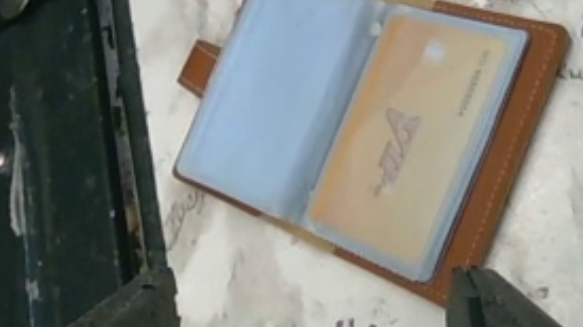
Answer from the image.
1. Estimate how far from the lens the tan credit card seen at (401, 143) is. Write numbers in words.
Thirty centimetres
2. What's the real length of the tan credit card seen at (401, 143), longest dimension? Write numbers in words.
Nine centimetres
